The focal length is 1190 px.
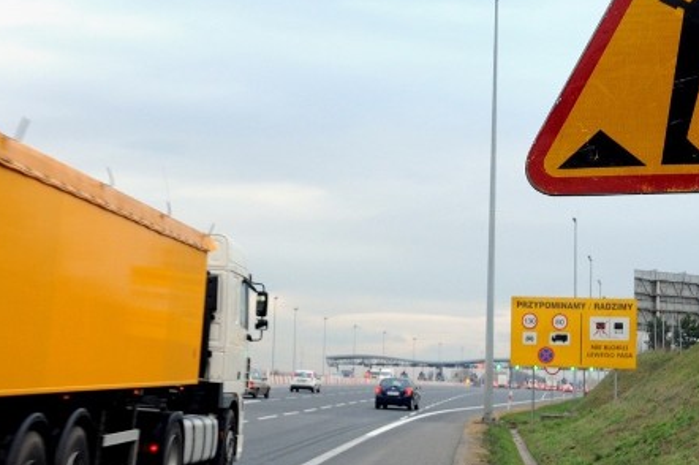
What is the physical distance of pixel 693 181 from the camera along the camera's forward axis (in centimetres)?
345

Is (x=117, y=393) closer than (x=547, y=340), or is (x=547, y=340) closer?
(x=117, y=393)

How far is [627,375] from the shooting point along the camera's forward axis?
44712 mm

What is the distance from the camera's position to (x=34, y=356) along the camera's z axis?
9716 millimetres

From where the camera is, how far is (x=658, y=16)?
3.52m

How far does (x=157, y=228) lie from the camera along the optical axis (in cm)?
1307

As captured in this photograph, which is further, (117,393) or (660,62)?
(117,393)

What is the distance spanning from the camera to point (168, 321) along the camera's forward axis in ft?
45.5

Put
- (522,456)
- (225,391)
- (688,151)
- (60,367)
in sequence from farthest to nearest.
(522,456) → (225,391) → (60,367) → (688,151)

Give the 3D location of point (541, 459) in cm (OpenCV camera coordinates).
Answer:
(410, 483, 2548)

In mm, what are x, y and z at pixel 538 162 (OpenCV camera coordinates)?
(579, -215, 3612)

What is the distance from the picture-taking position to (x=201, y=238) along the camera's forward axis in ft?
50.2

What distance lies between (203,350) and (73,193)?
6.99 meters

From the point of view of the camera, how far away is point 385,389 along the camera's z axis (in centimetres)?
5340

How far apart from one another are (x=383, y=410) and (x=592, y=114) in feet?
161

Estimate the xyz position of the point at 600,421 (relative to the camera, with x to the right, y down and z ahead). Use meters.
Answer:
(6.47, 4.87, 30.69)

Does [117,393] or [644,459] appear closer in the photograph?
[117,393]

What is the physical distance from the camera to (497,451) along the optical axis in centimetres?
2599

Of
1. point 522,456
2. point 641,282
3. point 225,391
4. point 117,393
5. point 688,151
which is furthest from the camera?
point 641,282

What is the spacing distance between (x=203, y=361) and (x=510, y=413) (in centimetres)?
3321

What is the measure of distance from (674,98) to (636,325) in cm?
3671

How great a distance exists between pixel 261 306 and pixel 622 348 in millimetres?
22307

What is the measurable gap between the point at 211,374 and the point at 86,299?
6190 millimetres
